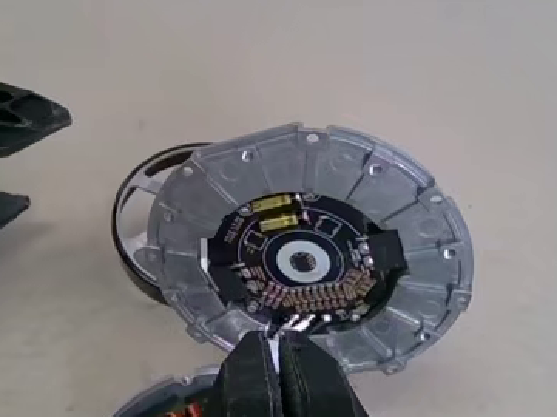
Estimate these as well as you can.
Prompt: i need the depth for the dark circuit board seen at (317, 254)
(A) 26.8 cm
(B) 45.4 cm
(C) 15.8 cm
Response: C

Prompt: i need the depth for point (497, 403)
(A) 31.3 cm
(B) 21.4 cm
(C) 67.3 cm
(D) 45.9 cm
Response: B

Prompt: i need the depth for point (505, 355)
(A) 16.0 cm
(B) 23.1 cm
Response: B

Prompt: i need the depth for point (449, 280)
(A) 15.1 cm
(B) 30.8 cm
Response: A

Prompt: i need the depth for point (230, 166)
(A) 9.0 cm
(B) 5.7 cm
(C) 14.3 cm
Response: C

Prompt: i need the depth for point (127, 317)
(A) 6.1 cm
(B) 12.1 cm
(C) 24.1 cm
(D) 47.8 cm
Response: C

